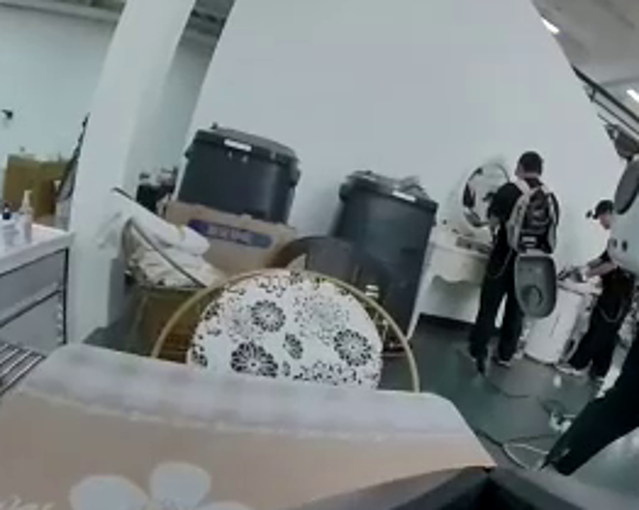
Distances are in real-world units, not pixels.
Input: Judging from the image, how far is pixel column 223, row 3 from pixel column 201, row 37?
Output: about 0.63 metres
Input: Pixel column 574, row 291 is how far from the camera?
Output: about 2.47 metres
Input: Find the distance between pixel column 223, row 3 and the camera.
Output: about 3.99 metres
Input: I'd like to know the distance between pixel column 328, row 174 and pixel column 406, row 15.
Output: about 1.29 metres
